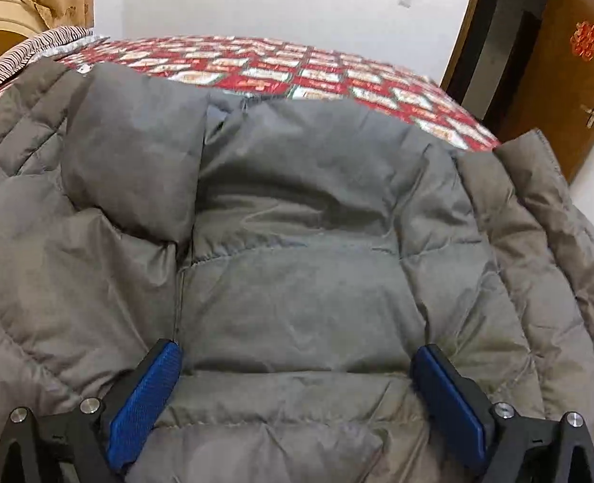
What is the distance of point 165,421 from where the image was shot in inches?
2.90

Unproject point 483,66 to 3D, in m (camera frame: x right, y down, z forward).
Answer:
(2.400, -2.325, 2.717)

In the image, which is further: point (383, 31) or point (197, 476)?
point (383, 31)

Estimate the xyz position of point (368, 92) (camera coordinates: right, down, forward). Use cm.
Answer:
(12.8, -27.2, 47.3)

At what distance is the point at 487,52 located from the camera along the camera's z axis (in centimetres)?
256.5

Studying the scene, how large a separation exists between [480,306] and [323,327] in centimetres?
7.2

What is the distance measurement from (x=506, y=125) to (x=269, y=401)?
9.488 feet

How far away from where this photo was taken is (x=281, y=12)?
1534 millimetres

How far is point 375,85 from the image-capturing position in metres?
0.529

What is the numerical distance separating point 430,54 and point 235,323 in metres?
2.262

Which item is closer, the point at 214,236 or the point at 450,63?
the point at 214,236

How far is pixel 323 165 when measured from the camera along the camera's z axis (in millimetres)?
129

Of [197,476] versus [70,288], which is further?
[70,288]

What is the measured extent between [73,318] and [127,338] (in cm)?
2.2

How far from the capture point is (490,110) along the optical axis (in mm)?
3064

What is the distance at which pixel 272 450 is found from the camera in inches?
2.75

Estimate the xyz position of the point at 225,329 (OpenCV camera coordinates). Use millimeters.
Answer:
(-25, 31, 97)

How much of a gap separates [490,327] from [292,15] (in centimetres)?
213.1

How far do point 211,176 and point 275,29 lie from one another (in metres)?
2.074

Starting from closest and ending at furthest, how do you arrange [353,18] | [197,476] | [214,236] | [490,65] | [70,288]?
[197,476]
[70,288]
[214,236]
[353,18]
[490,65]

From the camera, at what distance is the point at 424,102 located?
0.519m

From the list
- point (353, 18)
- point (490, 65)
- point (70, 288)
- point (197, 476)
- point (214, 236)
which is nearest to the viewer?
point (197, 476)

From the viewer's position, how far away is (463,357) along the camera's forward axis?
0.097m
